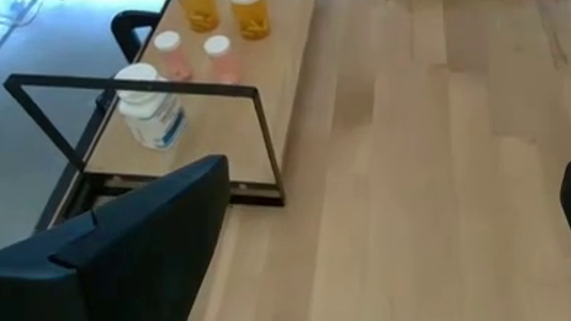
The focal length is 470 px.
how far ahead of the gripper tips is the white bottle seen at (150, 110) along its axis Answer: Around 314 mm forward.
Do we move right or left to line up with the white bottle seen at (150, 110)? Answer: Left!
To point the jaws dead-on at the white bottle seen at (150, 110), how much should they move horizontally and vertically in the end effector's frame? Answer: It's 202 mm left and 105 mm down.
